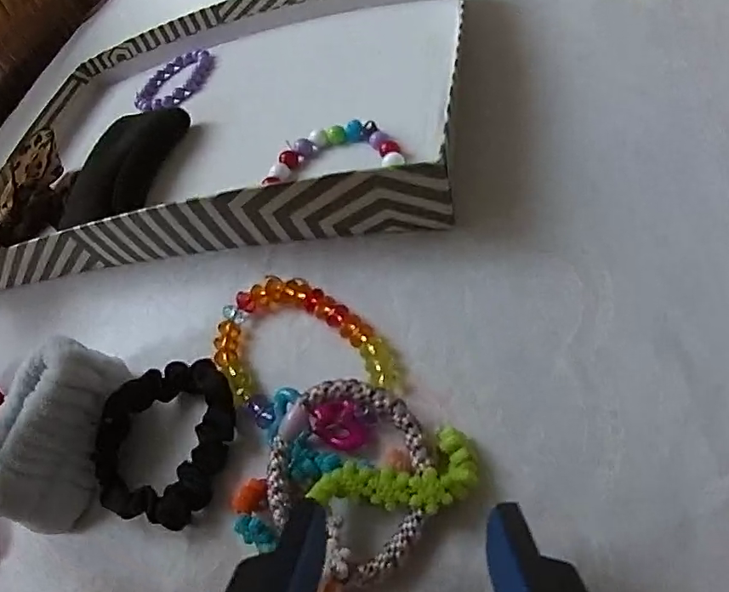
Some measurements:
The black fabric scrunchie @ (166, 443) is how far from the camera? Use cm. about 18.6 centimeters
Estimate the camera's range to pixel (486, 429). Use cm. about 15.6 centimeters
Is pixel (425, 538) located more distant from the camera compared to pixel (447, 54)? Write 1 for yes and 0 for no. 0
what's the real distance pixel (486, 429) to the black fabric scrunchie @ (166, 443)
Use cm. about 12.0 centimeters
Tell me how far into the scene pixel (15, 354) sits, measured from the camera. Use cm. about 24.9 centimeters
